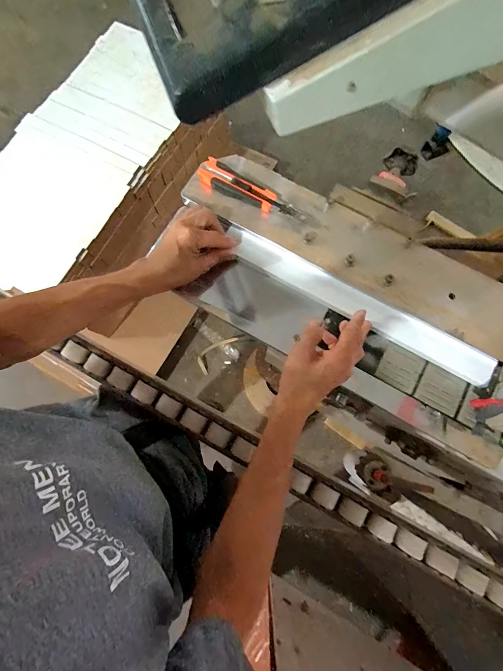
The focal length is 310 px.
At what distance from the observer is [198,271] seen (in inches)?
17.27

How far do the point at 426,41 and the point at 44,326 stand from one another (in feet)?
1.478

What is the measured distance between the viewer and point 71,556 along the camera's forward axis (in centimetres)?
20.5

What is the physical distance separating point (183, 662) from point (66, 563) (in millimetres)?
124

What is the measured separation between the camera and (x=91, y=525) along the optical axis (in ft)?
0.848

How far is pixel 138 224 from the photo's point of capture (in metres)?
1.091

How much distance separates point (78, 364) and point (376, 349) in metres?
0.439

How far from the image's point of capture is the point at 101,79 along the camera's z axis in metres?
1.002

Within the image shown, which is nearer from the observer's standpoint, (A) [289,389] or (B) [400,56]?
(B) [400,56]

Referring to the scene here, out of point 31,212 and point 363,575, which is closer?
point 31,212

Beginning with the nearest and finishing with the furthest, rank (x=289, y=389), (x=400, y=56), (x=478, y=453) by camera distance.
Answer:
(x=400, y=56), (x=289, y=389), (x=478, y=453)

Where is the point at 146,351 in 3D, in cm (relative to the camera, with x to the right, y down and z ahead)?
(-43.1, 6.6, 126.5)

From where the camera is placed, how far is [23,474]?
221mm

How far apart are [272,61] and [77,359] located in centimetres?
43.5

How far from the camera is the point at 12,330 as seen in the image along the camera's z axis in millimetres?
361

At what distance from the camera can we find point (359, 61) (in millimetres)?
203

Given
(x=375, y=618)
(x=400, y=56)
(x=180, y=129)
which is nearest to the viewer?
(x=400, y=56)

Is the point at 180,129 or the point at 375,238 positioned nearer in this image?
the point at 375,238

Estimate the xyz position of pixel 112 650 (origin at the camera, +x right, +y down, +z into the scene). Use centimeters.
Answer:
(-8.4, 19.1, 18.7)

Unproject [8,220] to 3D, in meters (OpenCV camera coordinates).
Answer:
(-0.815, -0.385, 1.032)

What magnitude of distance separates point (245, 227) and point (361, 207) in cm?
19.4

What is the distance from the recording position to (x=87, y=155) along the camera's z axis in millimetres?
960

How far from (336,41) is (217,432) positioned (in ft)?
1.387
